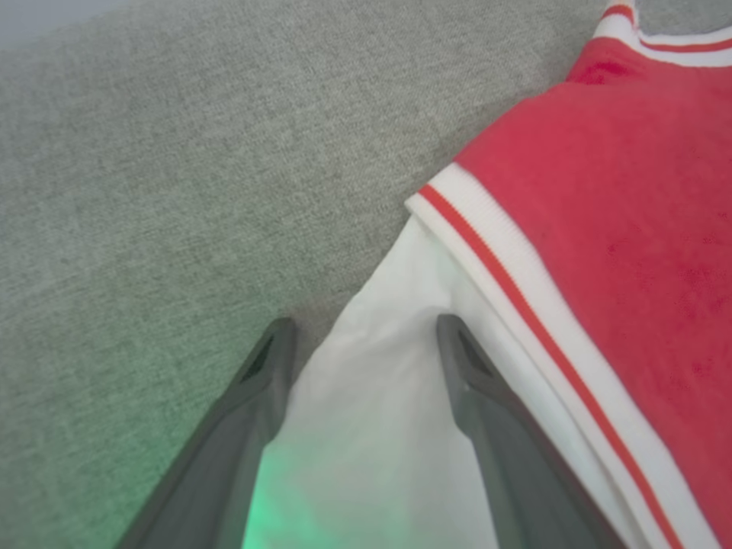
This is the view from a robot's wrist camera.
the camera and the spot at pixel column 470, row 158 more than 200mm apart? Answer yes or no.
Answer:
no
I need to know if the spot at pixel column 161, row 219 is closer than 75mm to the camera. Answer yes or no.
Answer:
no
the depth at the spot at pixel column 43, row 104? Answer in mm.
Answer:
Roughly 111mm from the viewpoint.
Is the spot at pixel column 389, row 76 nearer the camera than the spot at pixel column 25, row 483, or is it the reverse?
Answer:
I'd say the spot at pixel column 25, row 483.
